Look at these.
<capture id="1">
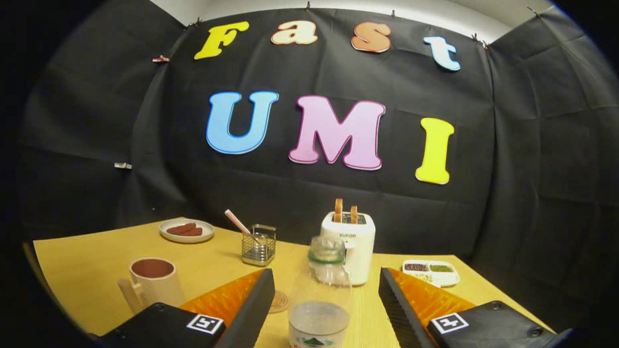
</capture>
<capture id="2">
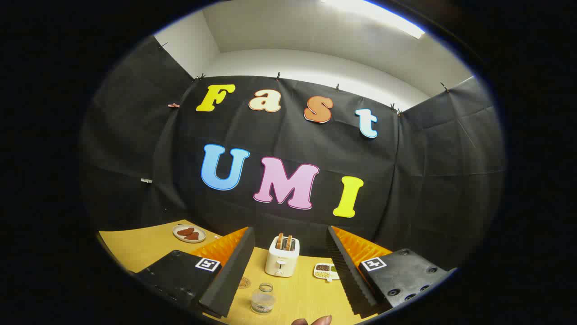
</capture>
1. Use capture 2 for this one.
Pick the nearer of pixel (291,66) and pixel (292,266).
pixel (292,266)
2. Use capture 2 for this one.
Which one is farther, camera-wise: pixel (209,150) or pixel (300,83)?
pixel (300,83)
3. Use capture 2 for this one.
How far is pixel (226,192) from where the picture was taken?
roughly 32.9 inches
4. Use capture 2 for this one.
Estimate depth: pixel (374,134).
roughly 39.0 inches
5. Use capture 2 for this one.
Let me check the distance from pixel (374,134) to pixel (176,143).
roughly 60.2 inches
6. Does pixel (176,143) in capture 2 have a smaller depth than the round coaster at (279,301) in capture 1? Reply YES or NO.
NO
